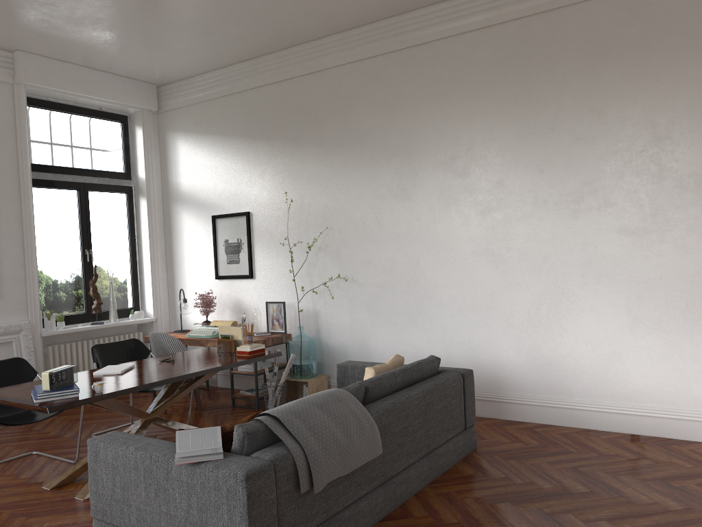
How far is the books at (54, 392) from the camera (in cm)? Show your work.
Edges: (34, 391), (79, 389)
Actual size ≈ 30.0 cm
Size in pixels = sqrt((79 - 34)^2 + (391 - 389)^2) = 45 px
Focal length ≈ 610 px
Depth = focal length * actual size / size in pixels = 610 * 30.0 / 45 = 406.7 cm
